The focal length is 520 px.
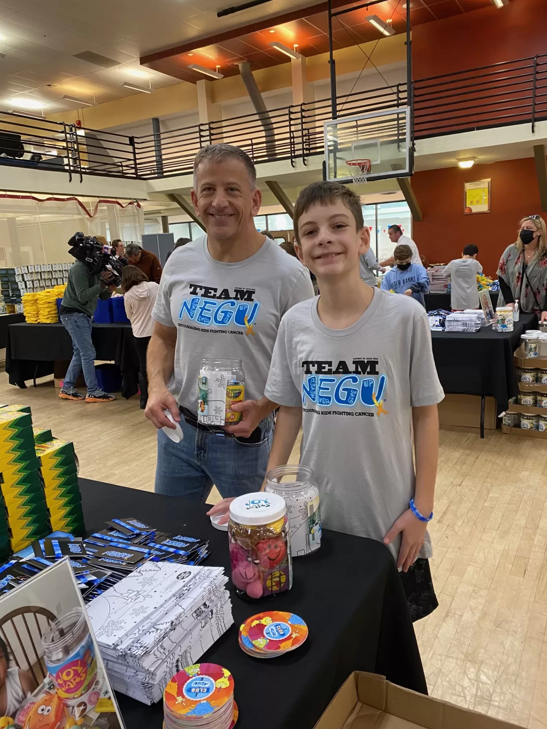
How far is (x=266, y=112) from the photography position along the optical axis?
11660mm

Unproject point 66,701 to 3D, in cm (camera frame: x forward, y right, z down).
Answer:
(63, -25, 41)

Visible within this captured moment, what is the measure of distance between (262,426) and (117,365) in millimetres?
4542

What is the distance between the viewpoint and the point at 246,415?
4.69 feet

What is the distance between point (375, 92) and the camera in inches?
454

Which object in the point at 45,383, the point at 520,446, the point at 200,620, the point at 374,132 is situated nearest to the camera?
the point at 200,620

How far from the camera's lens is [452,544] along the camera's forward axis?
8.46ft

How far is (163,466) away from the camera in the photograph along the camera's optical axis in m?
1.69

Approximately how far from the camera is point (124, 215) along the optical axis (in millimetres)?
12153

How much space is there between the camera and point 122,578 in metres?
0.94

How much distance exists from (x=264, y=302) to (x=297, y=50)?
11658 mm

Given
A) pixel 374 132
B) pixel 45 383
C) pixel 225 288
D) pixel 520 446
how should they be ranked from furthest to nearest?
pixel 374 132
pixel 45 383
pixel 520 446
pixel 225 288

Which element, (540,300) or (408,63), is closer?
(540,300)

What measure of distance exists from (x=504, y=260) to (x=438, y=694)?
376cm

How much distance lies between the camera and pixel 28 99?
13.4m

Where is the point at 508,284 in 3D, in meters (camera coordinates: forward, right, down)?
(4.66, 2.10, -0.72)

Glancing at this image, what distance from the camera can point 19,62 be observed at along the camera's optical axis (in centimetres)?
1075

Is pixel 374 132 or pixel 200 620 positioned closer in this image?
pixel 200 620

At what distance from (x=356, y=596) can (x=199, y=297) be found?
0.97m

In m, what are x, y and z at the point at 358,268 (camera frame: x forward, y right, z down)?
(1.27, 0.21, -0.24)

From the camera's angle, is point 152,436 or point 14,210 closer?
point 152,436

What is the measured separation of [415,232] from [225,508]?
11.0 meters

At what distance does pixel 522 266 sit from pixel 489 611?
3.18 m
